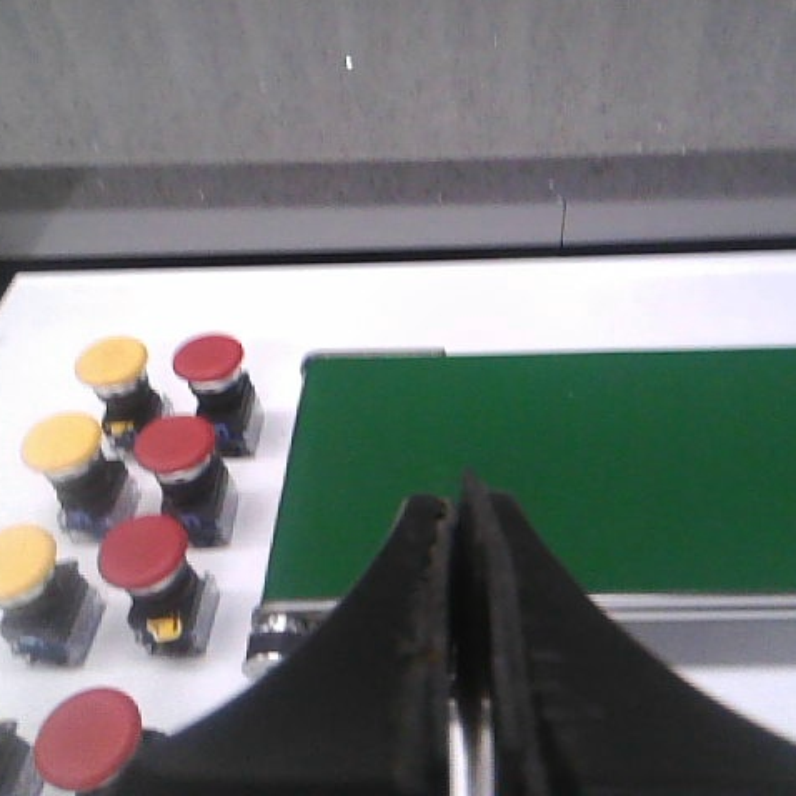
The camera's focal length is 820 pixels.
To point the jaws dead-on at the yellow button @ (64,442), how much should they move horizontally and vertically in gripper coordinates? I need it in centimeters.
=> 19.0 centimeters to the left; 10.9 centimeters down.
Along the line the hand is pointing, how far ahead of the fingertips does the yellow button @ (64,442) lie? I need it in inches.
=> Approx. 10.9 inches.
